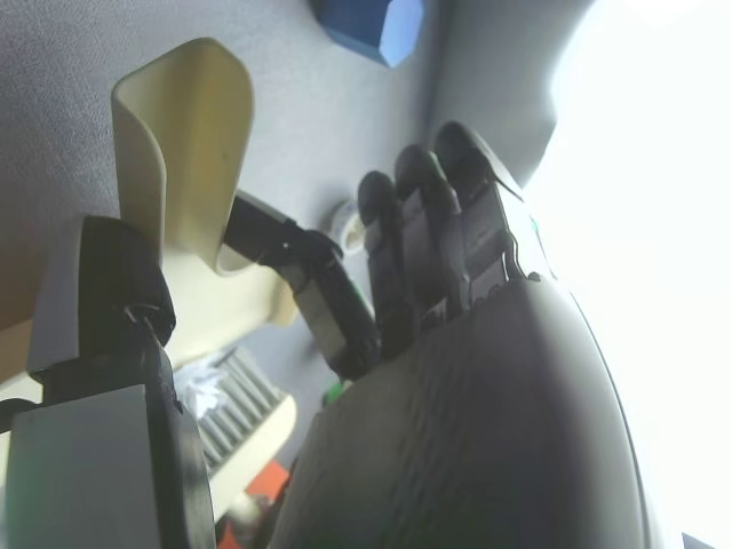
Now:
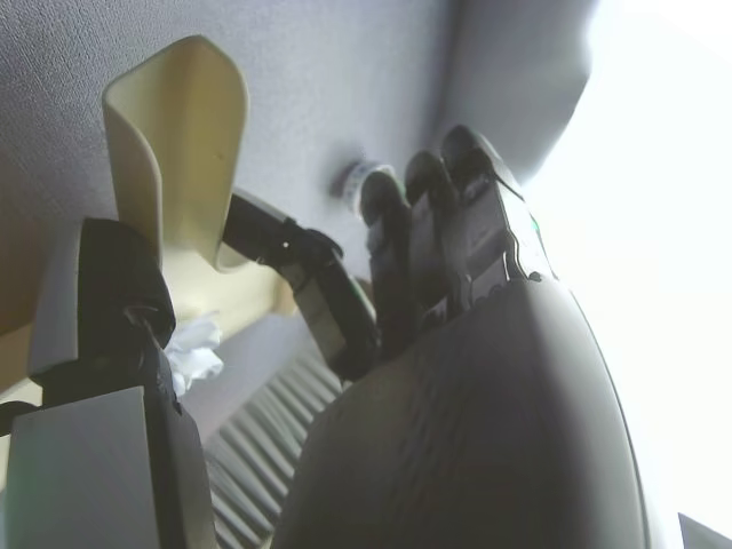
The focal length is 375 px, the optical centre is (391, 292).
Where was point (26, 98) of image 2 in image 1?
[45, 174]
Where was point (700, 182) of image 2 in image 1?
[664, 214]
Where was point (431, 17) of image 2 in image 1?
[411, 69]
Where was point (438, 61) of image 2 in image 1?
[418, 106]
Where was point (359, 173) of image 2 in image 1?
[347, 211]
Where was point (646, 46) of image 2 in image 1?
[607, 95]
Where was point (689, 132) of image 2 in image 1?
[650, 169]
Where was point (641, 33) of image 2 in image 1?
[601, 84]
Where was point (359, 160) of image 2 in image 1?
[346, 199]
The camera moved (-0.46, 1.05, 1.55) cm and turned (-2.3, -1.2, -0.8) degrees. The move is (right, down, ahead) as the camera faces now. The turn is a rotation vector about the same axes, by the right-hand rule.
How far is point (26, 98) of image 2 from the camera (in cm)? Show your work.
In image 1: (45, 174)
Lens distortion: too large to triangulate
Estimated depth ≈ 10.1 cm
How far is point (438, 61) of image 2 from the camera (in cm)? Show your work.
In image 1: (418, 106)
Lens distortion: small
Without the rotation = (418, 106) rotated by (2.3, 1.2, 0.8) degrees = (429, 87)
Disparity in y = 87 − 61 = 26 px
Pixels from centre = 87 − 292 = -205 px
Depth = (focal length × move down − pixels from centre × move ahead) ÷ disparity = (375 × 1.05 − (-205) × 1.55) ÷ 26 = (393.75 − (-317.75)) ÷ 26 = 711.5 ÷ 26 = 27.4 cm
